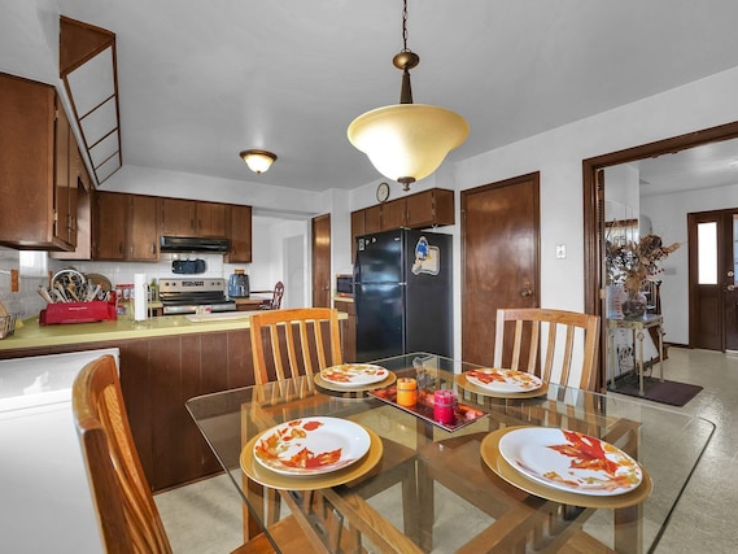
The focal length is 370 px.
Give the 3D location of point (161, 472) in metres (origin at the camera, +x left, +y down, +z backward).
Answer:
(1.07, 1.01, -1.91)

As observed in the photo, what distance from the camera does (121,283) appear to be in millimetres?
4252

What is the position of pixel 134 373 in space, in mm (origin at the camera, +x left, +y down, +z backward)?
(1159, 474, -1823)

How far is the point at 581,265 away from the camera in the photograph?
2.78 metres

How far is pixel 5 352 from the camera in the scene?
1589mm

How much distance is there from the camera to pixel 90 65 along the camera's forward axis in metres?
1.95

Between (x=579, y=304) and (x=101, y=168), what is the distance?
4319 millimetres

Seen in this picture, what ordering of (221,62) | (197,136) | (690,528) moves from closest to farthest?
(690,528), (221,62), (197,136)

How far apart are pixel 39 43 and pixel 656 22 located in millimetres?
2717

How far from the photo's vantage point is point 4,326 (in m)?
1.63

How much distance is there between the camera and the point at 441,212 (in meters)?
3.75

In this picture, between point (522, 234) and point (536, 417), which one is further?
point (522, 234)

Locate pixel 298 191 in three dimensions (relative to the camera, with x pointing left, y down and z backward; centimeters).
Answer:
(96, -118, -507)

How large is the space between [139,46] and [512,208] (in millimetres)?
2871

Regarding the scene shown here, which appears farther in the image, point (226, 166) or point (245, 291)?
point (245, 291)

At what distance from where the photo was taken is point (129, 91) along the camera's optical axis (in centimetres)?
240

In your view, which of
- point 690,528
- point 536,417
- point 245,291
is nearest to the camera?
point 536,417

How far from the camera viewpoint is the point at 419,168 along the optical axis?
1.24 m

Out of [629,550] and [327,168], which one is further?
[327,168]

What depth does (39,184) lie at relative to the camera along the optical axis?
5.54ft

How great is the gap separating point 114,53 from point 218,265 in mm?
3135

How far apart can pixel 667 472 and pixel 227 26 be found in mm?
2359

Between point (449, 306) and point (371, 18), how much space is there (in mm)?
2738
